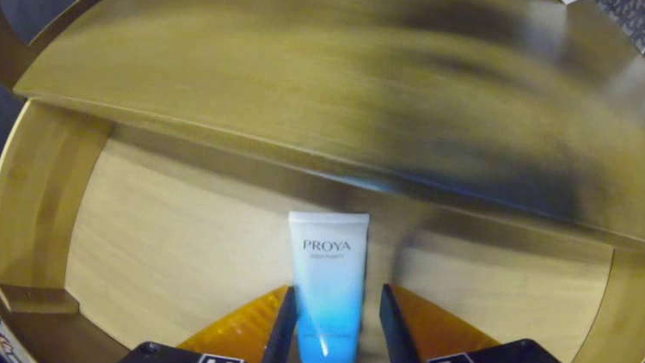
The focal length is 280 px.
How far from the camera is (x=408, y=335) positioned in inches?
3.34

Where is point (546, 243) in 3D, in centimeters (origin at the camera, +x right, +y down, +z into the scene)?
(16.5, 5.4, 15.0)

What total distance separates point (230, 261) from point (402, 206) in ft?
0.386

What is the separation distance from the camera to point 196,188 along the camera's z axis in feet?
0.598

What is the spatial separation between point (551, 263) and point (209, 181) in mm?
263

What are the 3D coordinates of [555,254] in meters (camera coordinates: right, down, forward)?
(0.176, 0.065, 0.146)

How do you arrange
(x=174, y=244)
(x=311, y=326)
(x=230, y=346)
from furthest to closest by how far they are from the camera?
(x=174, y=244) > (x=311, y=326) > (x=230, y=346)

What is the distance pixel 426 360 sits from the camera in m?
0.062

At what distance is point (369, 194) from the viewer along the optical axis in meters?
0.172

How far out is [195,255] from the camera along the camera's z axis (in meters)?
0.167

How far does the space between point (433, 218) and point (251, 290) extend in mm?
126

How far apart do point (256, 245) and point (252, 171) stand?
56 millimetres

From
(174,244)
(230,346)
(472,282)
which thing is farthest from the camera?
(174,244)

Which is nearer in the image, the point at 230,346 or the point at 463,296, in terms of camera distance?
the point at 230,346

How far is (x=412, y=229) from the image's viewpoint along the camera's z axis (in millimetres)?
162

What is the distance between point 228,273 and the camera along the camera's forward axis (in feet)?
0.533

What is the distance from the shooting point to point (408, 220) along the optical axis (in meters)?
0.164

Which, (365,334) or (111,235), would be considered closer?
(365,334)

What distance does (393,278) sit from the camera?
15.3cm

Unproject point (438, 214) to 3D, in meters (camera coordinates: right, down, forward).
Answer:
(0.073, 0.024, 0.164)

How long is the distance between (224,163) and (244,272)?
86mm

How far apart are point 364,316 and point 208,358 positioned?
0.107 m
